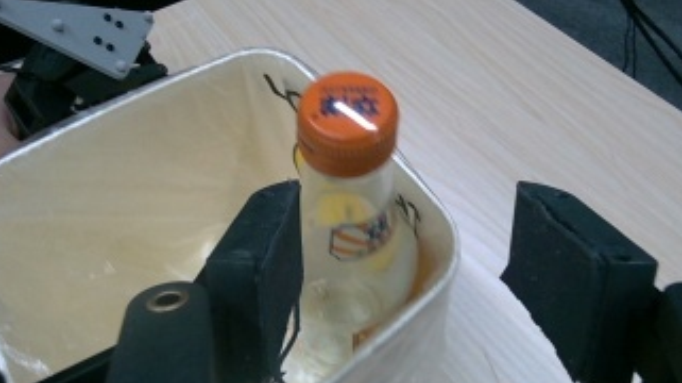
Jaw opening for the orange cap?
A. 0.3 in
B. 0.6 in
C. 1.1 in
C.
Estimate depth: the orange cap.
A. 5.2 in
B. 8.4 in
A.
